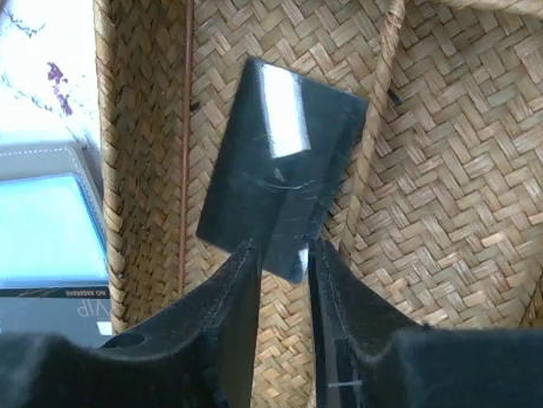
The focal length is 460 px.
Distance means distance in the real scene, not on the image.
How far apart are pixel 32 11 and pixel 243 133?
0.362 ft

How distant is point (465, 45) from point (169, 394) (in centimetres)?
15.2

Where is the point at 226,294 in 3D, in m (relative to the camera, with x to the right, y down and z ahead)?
(-0.010, 0.020, 0.104)

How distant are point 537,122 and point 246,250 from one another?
0.119 meters

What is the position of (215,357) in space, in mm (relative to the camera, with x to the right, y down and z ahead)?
(-11, 29, 91)

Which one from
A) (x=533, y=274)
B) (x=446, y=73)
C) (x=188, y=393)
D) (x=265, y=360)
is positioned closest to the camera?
(x=188, y=393)

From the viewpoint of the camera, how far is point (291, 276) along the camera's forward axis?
21.3 centimetres

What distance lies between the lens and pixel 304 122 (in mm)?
185

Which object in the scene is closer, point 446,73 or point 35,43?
point 446,73

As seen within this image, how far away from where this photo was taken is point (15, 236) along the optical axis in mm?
239

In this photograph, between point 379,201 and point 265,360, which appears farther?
point 265,360

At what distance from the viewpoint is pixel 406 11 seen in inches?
6.34

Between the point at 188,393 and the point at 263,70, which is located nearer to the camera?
the point at 188,393

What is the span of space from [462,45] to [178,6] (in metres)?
0.109

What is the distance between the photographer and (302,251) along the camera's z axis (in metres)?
0.205

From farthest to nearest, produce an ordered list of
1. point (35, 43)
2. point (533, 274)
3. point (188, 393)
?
point (35, 43)
point (533, 274)
point (188, 393)

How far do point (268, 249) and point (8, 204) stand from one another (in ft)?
0.423

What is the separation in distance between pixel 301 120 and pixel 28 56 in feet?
0.436

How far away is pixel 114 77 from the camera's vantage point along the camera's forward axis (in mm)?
145

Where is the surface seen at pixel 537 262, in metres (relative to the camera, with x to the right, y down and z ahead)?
(0.113, 0.025, 0.186)

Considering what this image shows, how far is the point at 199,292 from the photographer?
0.332ft

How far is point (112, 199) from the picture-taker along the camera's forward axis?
0.161 metres

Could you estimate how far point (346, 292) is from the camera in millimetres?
98
